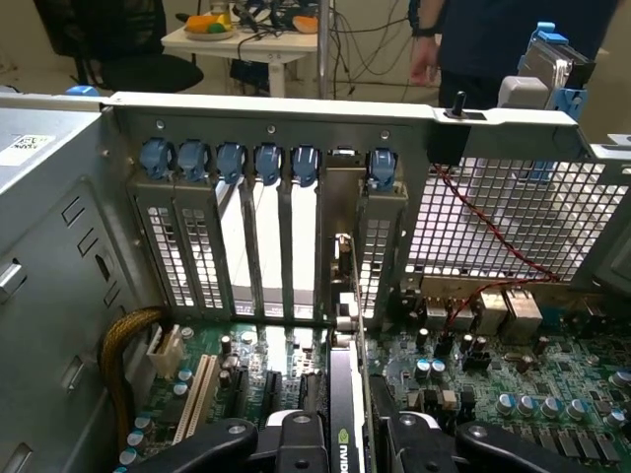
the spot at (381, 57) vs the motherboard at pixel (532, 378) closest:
the motherboard at pixel (532, 378)
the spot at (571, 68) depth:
12.8 inches
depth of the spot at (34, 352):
5.9 inches
